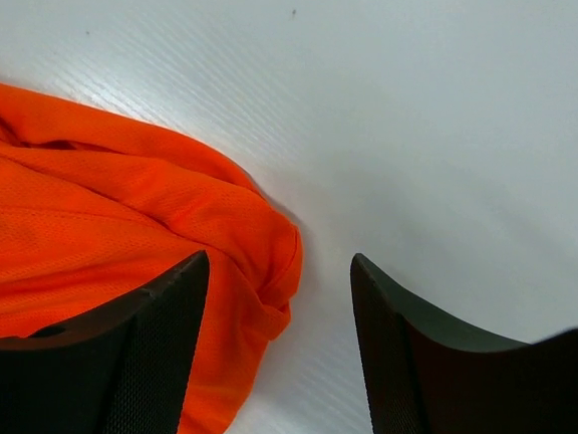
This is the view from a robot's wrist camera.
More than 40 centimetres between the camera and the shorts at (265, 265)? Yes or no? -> No
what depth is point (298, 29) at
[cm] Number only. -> 20.2
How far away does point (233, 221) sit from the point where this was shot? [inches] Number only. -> 7.2
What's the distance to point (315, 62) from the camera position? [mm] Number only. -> 203
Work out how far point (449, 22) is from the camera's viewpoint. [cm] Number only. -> 20.5
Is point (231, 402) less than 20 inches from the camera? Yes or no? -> Yes
